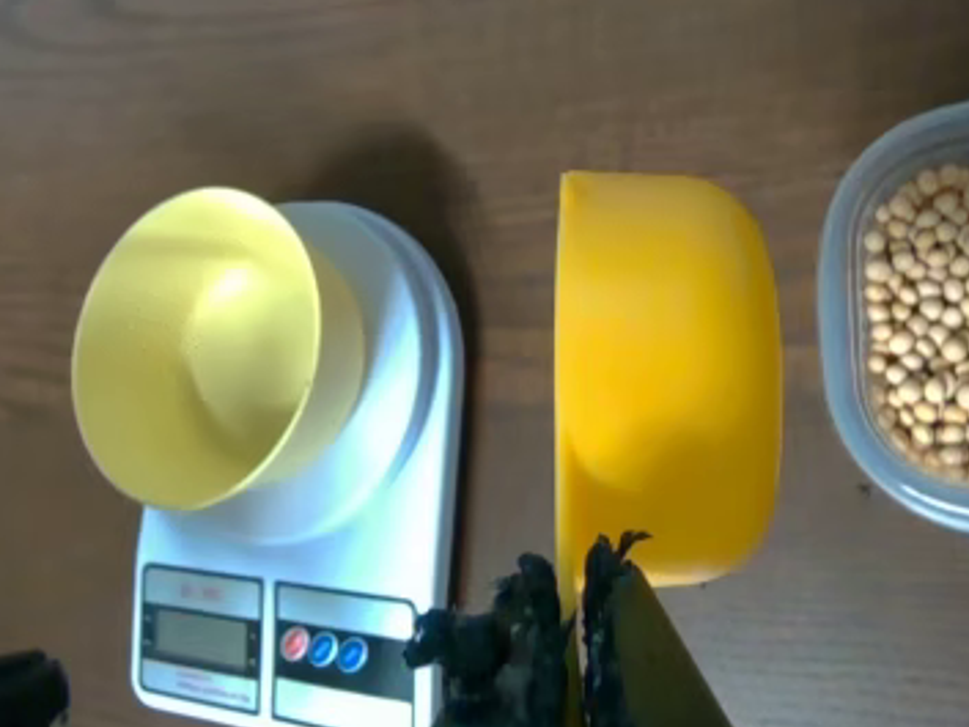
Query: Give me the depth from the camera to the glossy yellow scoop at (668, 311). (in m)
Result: 0.110 m
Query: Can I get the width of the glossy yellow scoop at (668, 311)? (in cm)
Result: 2.9 cm
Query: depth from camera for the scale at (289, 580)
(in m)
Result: 0.361 m
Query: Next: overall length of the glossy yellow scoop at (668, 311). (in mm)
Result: 54 mm
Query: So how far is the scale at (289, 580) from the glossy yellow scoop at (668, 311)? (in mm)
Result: 298 mm
